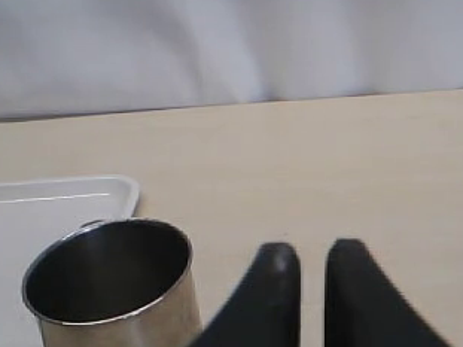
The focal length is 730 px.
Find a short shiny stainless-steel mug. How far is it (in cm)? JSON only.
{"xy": [112, 294], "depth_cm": 40.9}
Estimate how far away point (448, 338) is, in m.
0.407
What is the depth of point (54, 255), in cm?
37.7
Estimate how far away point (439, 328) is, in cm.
41.5
